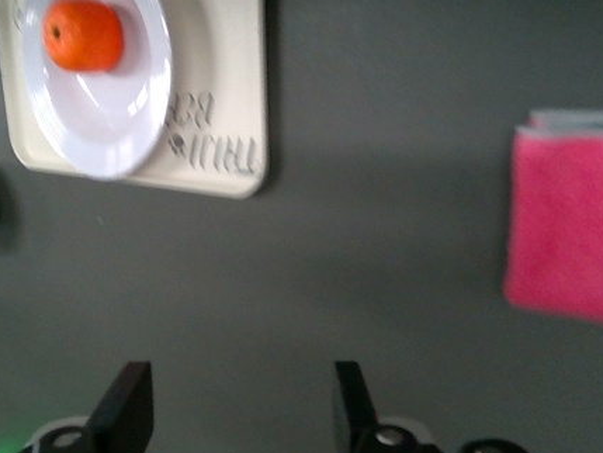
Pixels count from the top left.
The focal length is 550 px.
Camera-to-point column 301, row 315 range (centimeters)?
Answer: 47.3cm.
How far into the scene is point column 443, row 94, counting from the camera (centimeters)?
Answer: 36.7cm.
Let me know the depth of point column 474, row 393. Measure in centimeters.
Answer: 40.6cm.
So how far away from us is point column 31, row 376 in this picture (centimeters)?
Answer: 76.0cm.
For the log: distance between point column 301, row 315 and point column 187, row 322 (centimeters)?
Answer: 14.2cm.
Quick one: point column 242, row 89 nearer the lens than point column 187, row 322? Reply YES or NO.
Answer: YES.
